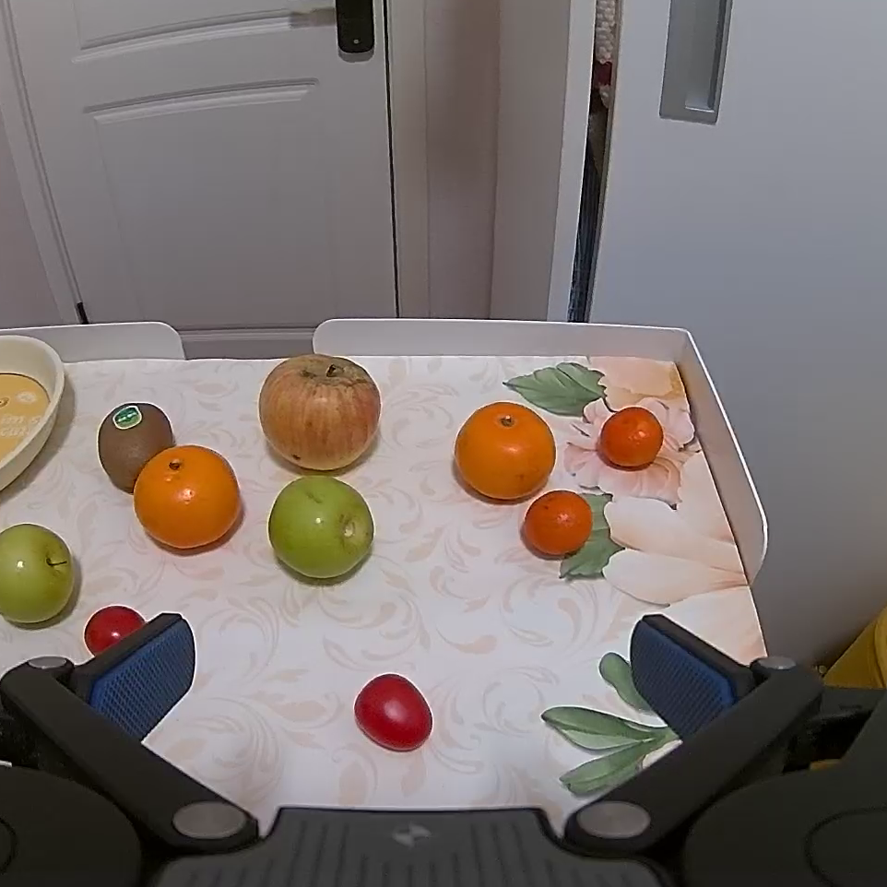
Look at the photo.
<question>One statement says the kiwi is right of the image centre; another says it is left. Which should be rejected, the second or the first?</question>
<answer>The first.</answer>
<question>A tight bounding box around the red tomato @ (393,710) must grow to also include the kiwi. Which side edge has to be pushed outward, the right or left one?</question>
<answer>Left.</answer>
